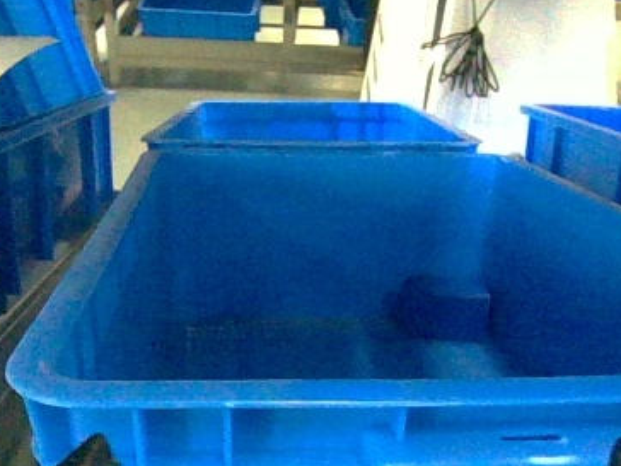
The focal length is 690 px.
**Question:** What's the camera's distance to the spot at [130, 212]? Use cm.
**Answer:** 39.8 cm

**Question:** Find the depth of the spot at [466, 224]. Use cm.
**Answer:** 63.3 cm

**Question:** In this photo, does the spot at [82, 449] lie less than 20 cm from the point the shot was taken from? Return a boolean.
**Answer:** true

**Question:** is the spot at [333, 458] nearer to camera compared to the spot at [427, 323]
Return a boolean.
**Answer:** true

